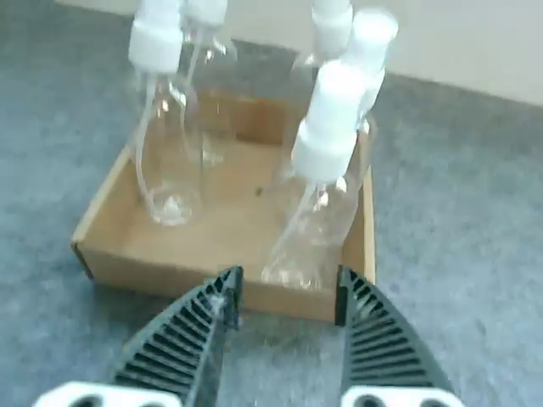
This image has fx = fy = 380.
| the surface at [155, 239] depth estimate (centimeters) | 24 |
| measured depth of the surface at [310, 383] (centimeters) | 20 |
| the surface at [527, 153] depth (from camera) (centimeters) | 35 |
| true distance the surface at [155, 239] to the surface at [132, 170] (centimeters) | 5 |
